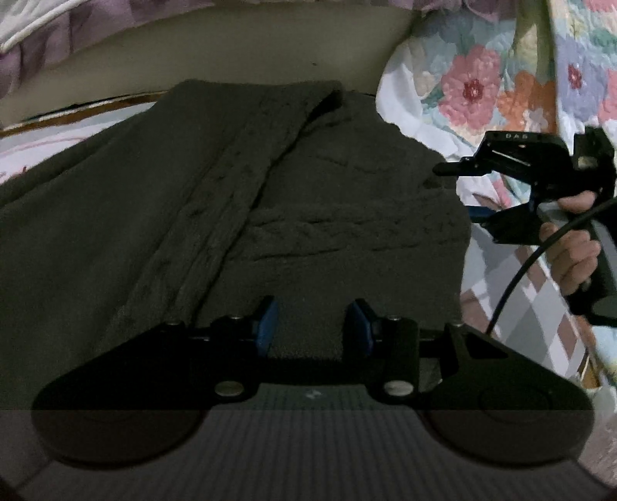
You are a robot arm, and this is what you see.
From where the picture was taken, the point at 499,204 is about 0.377 meters away.
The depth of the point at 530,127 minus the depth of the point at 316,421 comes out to 0.307 meters.
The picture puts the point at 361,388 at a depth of 0.061 meters.
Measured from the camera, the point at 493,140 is 0.213 meters away.
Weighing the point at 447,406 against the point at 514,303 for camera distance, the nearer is the point at 447,406.
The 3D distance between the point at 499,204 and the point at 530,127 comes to 0.164 meters.
